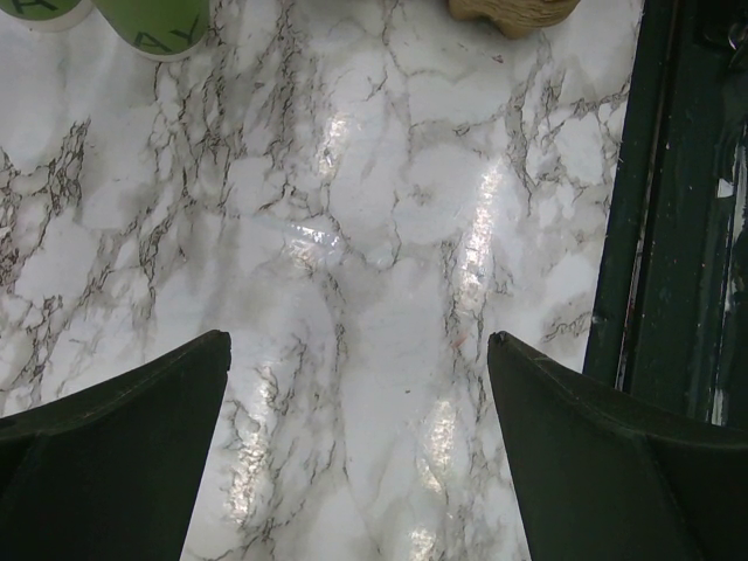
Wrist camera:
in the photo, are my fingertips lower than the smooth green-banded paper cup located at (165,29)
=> Yes.
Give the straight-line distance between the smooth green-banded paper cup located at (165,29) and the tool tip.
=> 25.7 centimetres.
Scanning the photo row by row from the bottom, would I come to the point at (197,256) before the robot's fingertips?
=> No.
